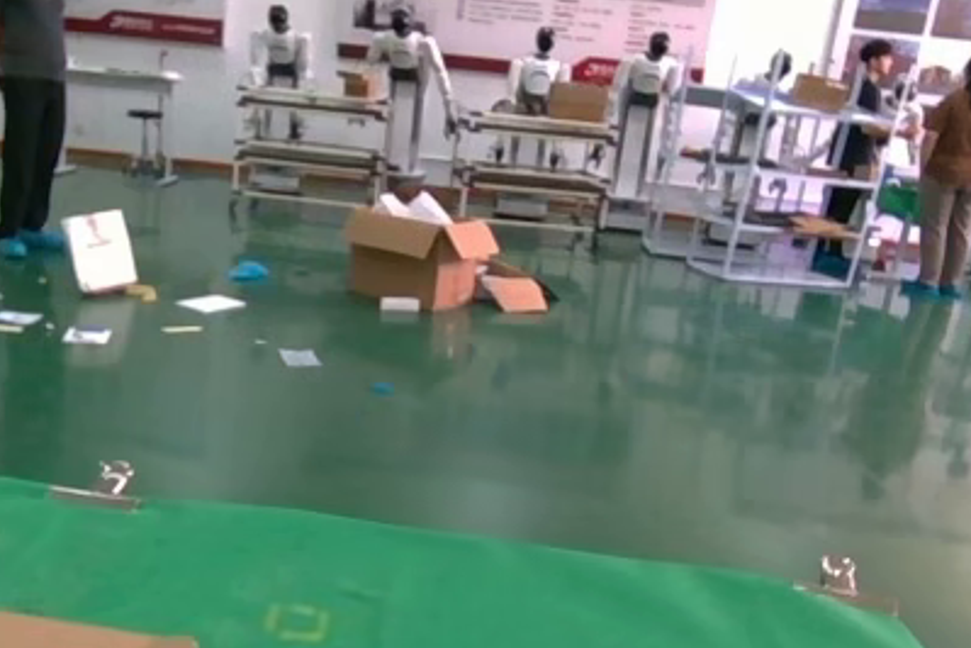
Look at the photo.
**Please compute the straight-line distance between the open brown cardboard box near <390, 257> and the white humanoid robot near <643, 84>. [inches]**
about 93.3 inches

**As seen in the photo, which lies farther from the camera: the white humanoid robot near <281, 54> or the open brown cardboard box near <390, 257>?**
the white humanoid robot

